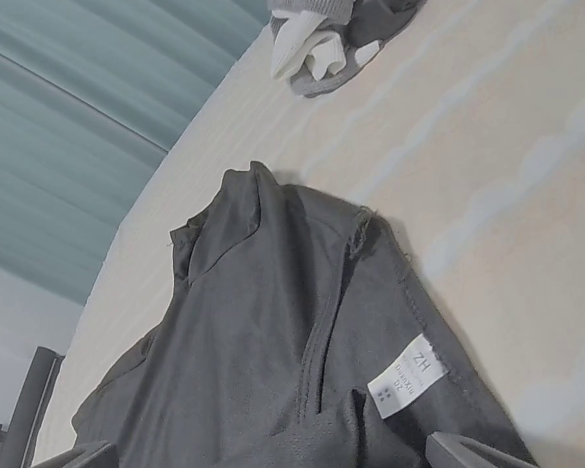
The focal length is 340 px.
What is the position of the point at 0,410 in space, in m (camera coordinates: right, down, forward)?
(-1.959, 1.136, 1.579)

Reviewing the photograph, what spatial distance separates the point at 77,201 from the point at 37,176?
27.9 cm

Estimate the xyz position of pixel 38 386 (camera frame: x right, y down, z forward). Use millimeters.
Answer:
(-1756, 1019, 1797)

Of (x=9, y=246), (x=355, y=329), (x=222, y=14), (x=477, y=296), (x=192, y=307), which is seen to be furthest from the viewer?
(x=9, y=246)

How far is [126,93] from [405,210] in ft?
5.565

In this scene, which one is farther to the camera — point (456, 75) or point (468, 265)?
point (456, 75)

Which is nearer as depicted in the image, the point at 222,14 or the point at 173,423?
the point at 173,423

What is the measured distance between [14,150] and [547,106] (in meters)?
2.193

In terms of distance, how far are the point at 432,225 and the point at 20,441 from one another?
2.608m

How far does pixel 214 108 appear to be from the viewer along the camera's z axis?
0.948 metres

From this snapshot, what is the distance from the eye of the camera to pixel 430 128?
19.0 cm

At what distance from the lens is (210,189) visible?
1.670 ft

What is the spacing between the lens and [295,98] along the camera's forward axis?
1.315ft

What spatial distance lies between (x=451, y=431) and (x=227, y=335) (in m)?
0.163

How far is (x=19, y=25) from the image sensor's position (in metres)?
1.159

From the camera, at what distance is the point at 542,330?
0.095 metres

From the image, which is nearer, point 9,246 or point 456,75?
point 456,75

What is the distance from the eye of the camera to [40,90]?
4.475ft

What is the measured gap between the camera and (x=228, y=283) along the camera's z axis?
0.266m

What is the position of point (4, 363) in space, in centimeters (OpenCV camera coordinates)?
(-202.1, 86.6, 176.4)

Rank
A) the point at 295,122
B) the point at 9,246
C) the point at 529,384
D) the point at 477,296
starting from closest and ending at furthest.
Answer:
the point at 529,384 < the point at 477,296 < the point at 295,122 < the point at 9,246

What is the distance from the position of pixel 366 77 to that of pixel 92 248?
7.317 ft

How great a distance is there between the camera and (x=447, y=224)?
14.9 cm
